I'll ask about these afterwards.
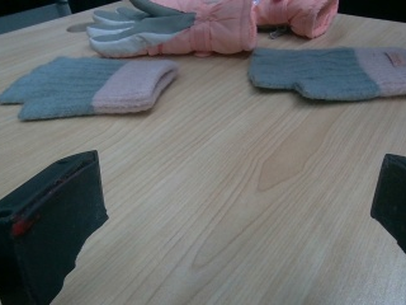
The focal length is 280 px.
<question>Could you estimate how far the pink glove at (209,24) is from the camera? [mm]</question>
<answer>290 mm.</answer>
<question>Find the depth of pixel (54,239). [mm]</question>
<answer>70 mm.</answer>
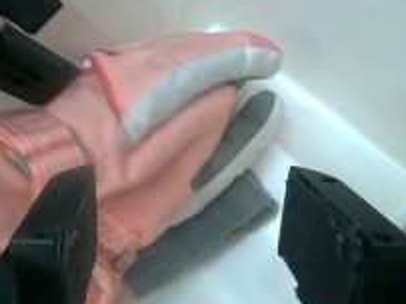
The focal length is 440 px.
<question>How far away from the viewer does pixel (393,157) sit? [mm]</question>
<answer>293 mm.</answer>
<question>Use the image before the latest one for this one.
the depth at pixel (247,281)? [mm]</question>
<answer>124 mm.</answer>
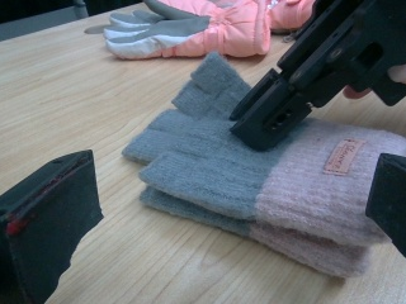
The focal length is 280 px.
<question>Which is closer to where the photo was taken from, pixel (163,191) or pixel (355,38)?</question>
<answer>Pixel (355,38).</answer>
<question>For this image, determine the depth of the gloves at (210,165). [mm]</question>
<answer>146 mm.</answer>
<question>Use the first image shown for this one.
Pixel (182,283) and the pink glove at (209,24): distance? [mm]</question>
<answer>255 mm.</answer>
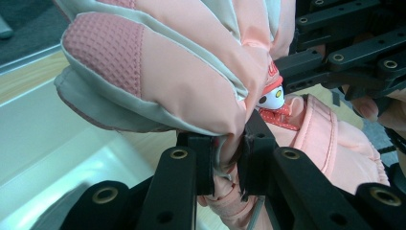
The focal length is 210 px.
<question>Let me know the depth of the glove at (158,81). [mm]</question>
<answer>71 mm.</answer>
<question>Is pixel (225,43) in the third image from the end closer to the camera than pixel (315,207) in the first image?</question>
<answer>No.</answer>
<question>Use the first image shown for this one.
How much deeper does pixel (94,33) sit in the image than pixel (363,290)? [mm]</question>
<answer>218 mm.</answer>
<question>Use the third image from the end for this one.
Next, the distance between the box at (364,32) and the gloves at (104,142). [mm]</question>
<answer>161 mm.</answer>
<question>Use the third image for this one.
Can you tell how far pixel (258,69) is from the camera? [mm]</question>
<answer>291 mm.</answer>
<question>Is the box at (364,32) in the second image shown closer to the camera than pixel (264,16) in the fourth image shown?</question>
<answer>No.</answer>
